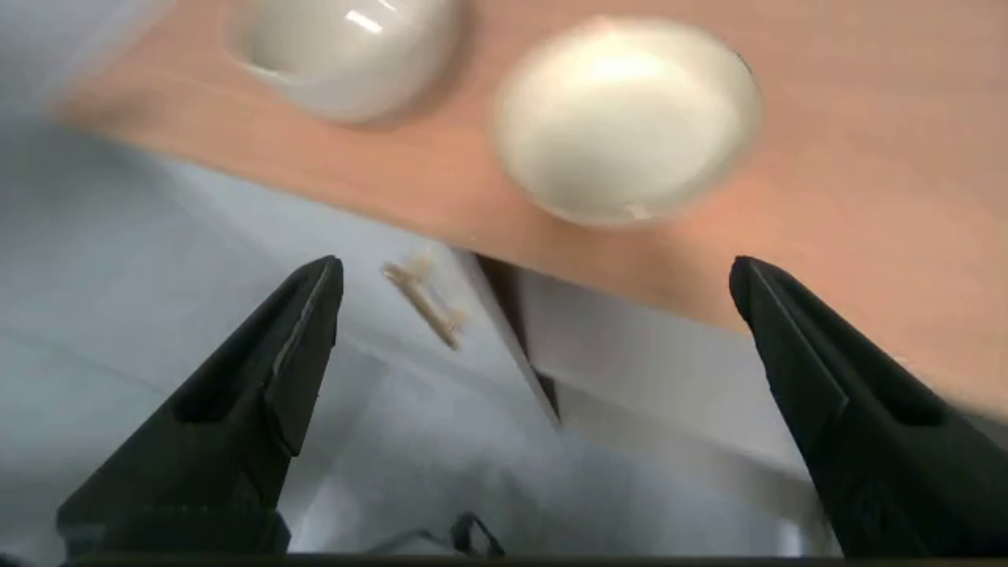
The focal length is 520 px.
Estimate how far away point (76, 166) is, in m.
0.494
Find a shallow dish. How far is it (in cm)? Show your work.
Position in the image: (626, 115)
Edge pixels: (536, 203), (706, 33)
Size in pixels = √((706 − 536)² + (203 − 33)²) = 240 px
True size ≈ 14.7 cm
Depth = focal length × true size ÷ size in pixels = 520 × 14.7 ÷ 240 = 31.9 cm
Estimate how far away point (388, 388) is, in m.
1.113
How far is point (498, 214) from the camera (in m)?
0.311
